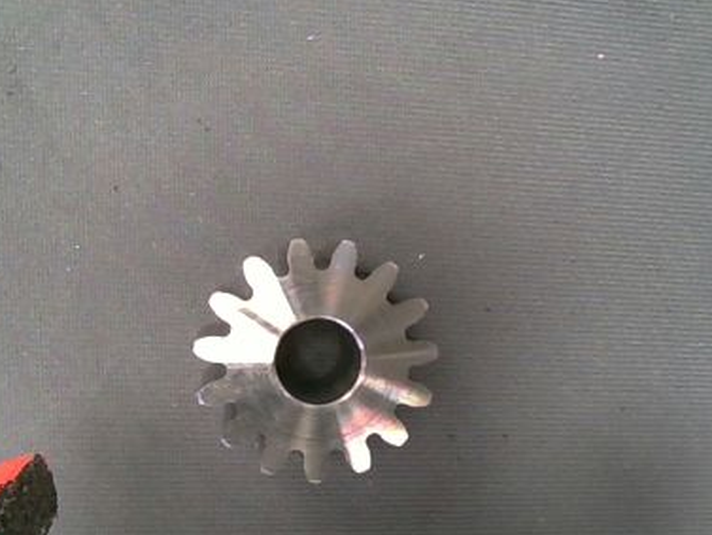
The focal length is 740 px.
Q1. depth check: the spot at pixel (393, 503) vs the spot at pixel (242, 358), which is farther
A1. the spot at pixel (393, 503)

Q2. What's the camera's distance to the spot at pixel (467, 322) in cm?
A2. approx. 15.2 cm

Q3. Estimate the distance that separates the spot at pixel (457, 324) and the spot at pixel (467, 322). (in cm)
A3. approx. 0.2 cm

